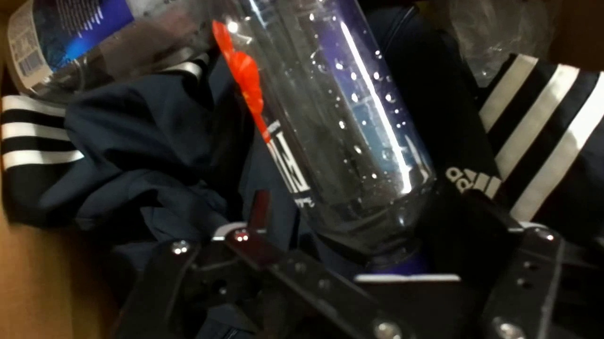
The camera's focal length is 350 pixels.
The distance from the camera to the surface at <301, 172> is 16.3 cm.
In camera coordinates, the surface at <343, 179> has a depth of 15.8 cm.
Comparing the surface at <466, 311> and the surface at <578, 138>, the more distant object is the surface at <578, 138>.
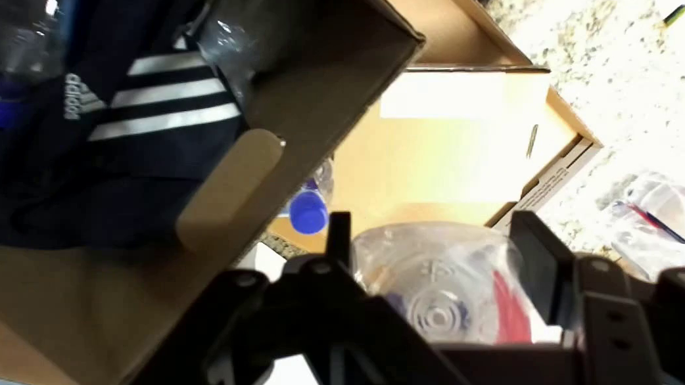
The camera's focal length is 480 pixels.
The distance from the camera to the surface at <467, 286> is 14.8 cm.
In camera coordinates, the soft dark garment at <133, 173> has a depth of 34.5 cm.
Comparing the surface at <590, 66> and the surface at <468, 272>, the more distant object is the surface at <590, 66>.
